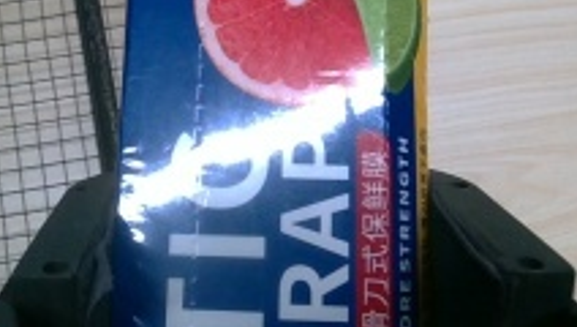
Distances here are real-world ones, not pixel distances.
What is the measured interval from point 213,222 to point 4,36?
13.65 inches

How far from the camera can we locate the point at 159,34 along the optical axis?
90 millimetres

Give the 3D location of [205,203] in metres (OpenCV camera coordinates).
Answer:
(-0.012, 0.006, 0.086)

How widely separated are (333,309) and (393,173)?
22mm

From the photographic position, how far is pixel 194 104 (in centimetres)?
8.8

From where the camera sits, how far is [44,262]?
0.071 metres

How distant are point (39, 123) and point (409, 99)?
0.325 metres

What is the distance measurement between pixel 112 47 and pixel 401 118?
12.81 inches

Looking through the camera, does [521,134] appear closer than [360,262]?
No

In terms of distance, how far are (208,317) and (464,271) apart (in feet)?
0.117

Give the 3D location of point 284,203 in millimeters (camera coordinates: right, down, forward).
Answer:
(-1, 6, 87)

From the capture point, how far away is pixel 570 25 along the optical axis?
44.8 cm

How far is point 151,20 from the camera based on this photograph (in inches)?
3.53

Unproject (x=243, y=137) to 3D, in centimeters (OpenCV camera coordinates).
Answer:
(-0.7, -0.4, 8.8)

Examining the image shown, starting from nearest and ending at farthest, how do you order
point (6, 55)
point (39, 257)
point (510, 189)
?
point (39, 257), point (6, 55), point (510, 189)

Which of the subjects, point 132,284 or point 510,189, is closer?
point 132,284

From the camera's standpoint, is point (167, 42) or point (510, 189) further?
point (510, 189)

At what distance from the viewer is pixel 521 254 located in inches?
3.08

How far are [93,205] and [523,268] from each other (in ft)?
0.196

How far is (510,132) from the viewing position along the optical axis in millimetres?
424

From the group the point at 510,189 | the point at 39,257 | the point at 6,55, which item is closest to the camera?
the point at 39,257

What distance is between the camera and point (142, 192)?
86 millimetres

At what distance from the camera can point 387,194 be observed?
89 mm
